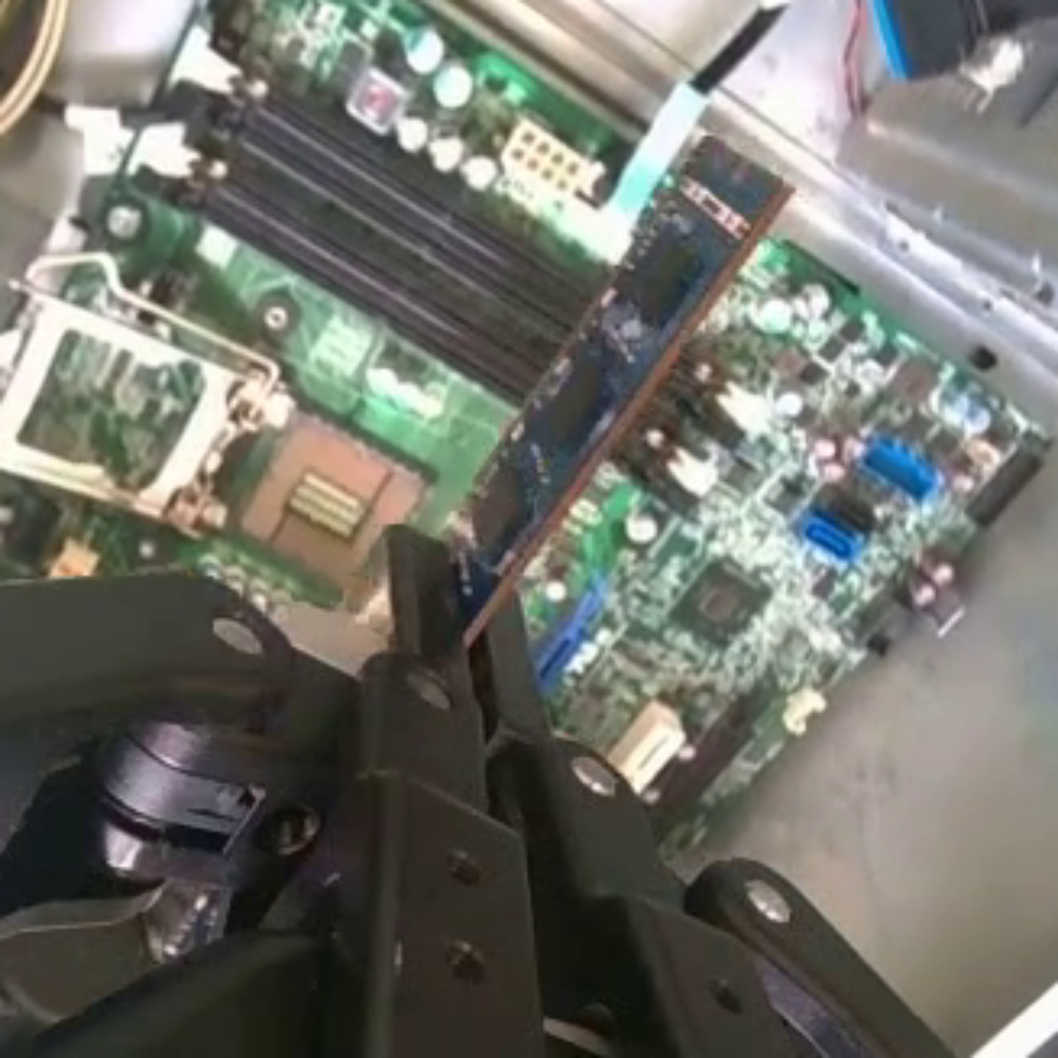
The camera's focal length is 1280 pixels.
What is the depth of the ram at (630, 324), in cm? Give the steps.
True size ≈ 5.3 cm
Endpoints: (459, 564), (749, 159)
Size in the image = √((749 − 459)² + (564 − 159)²) = 498 px
Distance from the camera = focal length × true size / size in the image = 1280 × 5.3 / 498 = 13.6 cm
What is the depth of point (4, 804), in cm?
9.8
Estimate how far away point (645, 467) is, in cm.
33.3
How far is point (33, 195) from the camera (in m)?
0.321
